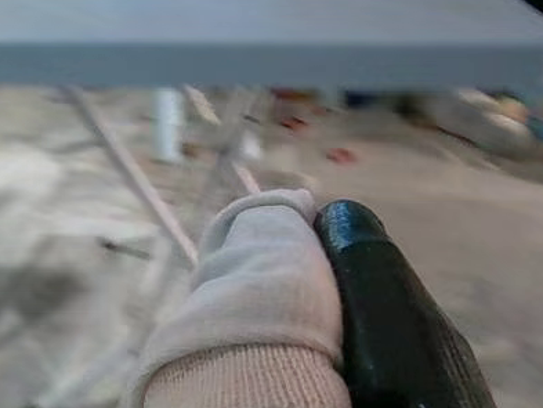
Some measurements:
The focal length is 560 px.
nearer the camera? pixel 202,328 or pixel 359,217 Pixel 202,328
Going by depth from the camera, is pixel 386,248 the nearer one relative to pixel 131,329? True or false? True
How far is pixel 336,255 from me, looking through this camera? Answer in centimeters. 7.8 cm
